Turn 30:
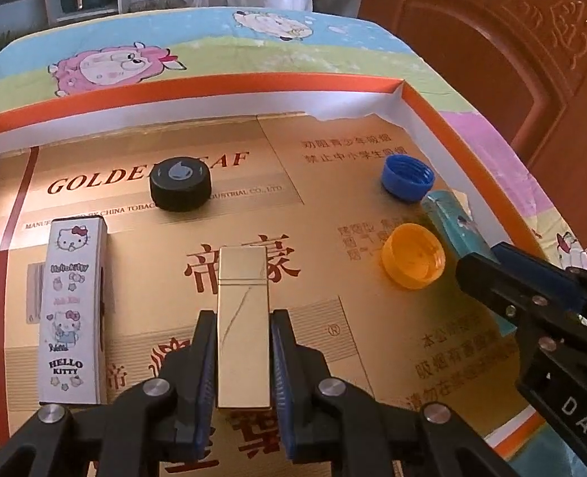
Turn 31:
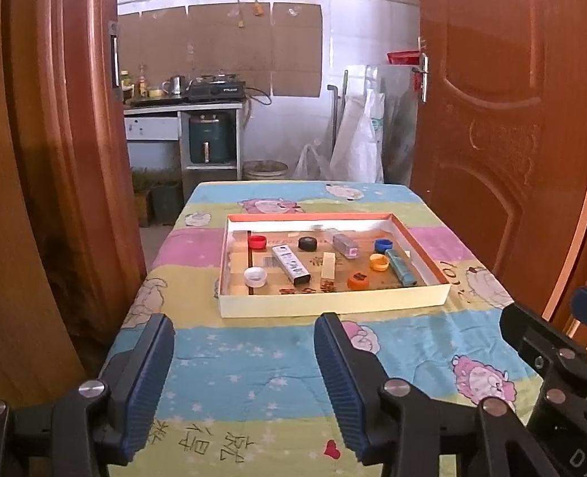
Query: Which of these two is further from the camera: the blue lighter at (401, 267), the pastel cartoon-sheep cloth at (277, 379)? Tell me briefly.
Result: the blue lighter
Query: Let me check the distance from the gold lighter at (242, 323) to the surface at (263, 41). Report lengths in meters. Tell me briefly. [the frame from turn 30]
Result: ~0.298 meters
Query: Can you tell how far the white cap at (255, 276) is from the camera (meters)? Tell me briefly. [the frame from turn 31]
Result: 0.459 meters, roughly.
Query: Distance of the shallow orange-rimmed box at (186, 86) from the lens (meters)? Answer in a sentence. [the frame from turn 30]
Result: That's 0.181 meters.
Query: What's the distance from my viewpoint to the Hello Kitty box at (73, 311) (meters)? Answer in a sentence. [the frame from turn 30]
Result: I'd say 0.104 meters.
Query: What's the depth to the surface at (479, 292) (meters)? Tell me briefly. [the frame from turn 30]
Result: Around 0.137 meters.
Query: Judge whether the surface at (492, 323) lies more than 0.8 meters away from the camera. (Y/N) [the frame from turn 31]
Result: N
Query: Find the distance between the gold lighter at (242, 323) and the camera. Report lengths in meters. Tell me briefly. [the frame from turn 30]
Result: Roughly 0.113 meters from the viewpoint.
